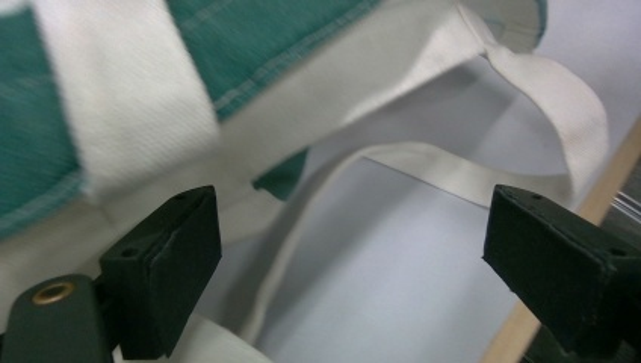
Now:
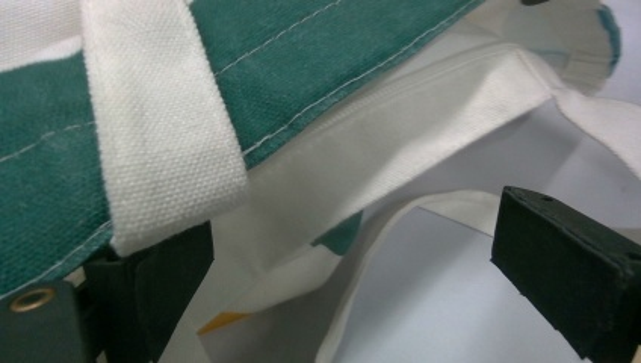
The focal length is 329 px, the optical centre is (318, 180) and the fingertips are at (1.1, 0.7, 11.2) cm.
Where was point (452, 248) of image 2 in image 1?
[396, 196]
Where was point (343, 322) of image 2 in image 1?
[285, 263]
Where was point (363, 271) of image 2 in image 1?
[307, 217]
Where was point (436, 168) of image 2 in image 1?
[378, 114]
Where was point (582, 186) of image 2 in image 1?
[512, 143]
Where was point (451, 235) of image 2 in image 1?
[395, 184]
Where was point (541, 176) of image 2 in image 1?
[478, 132]
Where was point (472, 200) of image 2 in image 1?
[416, 151]
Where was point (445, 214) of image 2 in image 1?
[390, 164]
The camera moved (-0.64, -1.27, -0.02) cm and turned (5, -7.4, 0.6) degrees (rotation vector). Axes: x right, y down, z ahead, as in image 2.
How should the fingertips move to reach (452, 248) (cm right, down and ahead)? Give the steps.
Same point in image 1: (396, 196)
Lens distortion: small
Without the rotation = (396, 196) rotated by (-5, 7.4, -0.6) degrees = (444, 225)
Disparity in y = 225 − 248 = -23 px
Pixels from centre = 225 − 180 = 45 px
Depth = (focal length × move down − pixels from centre × move ahead) ÷ disparity = (329 × (-1.27) − 45 × (-0.02)) ÷ (-23) = (-417.83 − (-0.9)) ÷ (-23) = -416.93 ÷ (-23) = 18.1 cm
Right of the camera = (x − centre x) × depth ÷ focal length = (452 − 318) × 18.1 ÷ 329 = 7.4 cm
Down from the camera = (y − centre y) × depth ÷ focal length = (248 − 180) × 18.1 ÷ 329 = 3.7 cm
From the fingertips = (right, down, depth) − fingertips = (7.4, 3.7, 18.1) − (1.1, 0.7, 11.2) = (6.3, 3.0, 6.9) cm
Between the fingers? no
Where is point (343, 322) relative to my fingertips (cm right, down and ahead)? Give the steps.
Same point in image 1: (285, 263)
Lens distortion: small
Without the rotation = (285, 263) rotated by (-5, 7.4, -0.6) degrees = (328, 294)
Disparity in y = 294 − 322 = -28 px
Pixels from centre = 294 − 180 = 114 px
Depth = (focal length × move down − pixels from centre × move ahead) ÷ disparity = (329 × (-1.27) − 114 × (-0.02)) ÷ (-28) = (-417.83 − (-2.28)) ÷ (-28) = -415.55 ÷ (-28) = 14.8 cm
Right of the camera = (x − centre x) × depth ÷ focal length = (343 − 318) × 14.8 ÷ 329 = 1.1 cm
Down from the camera = (y − centre y) × depth ÷ focal length = (322 − 180) × 14.8 ÷ 329 = 6.4 cm
From the fingertips = (right, down, depth) − fingertips = (1.1, 6.4, 14.8) − (1.1, 0.7, 11.2) = (0.0, 5.7, 3.6) cm
Between the fingers? no
